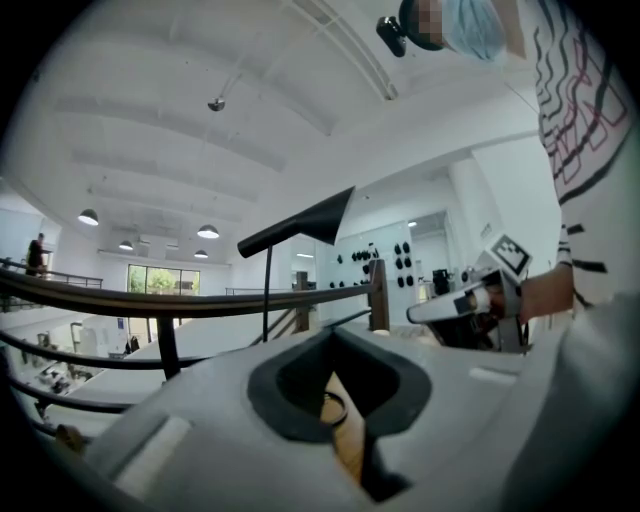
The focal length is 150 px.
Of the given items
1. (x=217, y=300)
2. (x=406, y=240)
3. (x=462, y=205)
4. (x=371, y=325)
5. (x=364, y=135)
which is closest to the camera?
(x=217, y=300)

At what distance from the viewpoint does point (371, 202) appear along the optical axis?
4.110 m

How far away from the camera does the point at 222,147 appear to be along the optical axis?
2465 mm

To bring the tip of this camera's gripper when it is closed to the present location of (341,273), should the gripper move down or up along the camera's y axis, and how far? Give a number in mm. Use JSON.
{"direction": "down", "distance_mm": 538}

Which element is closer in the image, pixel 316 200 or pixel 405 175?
pixel 405 175

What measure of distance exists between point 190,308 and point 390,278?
3942mm

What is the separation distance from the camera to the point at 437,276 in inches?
185.37

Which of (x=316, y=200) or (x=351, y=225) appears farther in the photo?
(x=351, y=225)

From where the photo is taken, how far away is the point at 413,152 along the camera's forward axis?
60.88 inches

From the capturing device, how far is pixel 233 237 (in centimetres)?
577.6

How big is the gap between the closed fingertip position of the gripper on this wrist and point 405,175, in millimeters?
2247

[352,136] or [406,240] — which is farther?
[406,240]

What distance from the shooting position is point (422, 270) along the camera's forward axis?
4.837 metres

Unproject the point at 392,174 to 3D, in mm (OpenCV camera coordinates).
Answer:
(866, -1041, 1720)

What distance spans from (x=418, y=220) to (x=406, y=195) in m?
0.724

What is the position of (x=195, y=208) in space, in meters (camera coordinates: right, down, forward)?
(-4.197, -1.505, 3.875)

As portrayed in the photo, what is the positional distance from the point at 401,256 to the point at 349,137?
2.885m

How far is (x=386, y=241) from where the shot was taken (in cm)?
384.0

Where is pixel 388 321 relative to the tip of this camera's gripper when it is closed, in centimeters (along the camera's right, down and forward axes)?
(77.4, 77.5, 159.4)

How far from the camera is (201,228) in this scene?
10.273ft

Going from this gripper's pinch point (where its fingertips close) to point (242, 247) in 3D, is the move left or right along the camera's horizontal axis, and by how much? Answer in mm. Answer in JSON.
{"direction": "left", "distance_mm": 223}

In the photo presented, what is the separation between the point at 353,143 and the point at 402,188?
2.088 meters

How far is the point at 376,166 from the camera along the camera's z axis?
186.5 cm

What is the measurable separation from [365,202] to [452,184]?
2.342 meters

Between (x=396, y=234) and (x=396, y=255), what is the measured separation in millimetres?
547

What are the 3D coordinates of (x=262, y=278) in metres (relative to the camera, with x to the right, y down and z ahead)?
(-1.845, 0.694, 4.205)

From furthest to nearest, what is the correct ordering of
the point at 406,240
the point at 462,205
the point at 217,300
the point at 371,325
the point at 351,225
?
the point at 351,225, the point at 406,240, the point at 462,205, the point at 371,325, the point at 217,300
